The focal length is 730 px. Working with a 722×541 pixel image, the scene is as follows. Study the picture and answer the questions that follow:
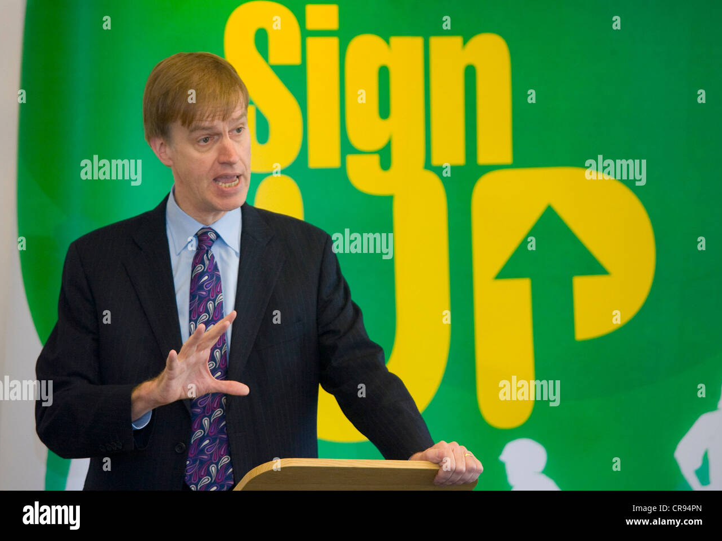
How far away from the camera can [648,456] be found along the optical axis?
11.4 feet

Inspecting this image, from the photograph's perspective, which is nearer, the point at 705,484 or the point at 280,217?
the point at 280,217

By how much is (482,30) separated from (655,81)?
877 millimetres

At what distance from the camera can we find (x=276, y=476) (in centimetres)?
136

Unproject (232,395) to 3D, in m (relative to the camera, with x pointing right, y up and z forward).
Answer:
(-0.36, -0.35, 2.05)

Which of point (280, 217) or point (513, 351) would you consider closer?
point (280, 217)

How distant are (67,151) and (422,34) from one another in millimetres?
1731

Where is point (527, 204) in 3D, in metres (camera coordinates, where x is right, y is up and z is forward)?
(0.79, 0.31, 3.49)

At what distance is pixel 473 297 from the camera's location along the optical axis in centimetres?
347

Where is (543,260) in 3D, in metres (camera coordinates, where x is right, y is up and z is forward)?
(0.87, 0.05, 3.50)

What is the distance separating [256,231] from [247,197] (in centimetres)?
114

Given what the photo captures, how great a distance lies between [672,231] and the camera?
353 centimetres

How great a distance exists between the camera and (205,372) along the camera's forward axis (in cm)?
180

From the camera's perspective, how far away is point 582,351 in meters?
3.48

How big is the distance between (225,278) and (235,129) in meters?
0.47

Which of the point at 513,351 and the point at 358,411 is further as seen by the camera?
the point at 513,351

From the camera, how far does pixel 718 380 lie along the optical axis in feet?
11.5

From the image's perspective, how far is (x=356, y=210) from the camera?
3.45m

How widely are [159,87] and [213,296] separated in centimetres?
68

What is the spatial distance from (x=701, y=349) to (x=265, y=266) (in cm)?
233

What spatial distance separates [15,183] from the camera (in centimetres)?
333
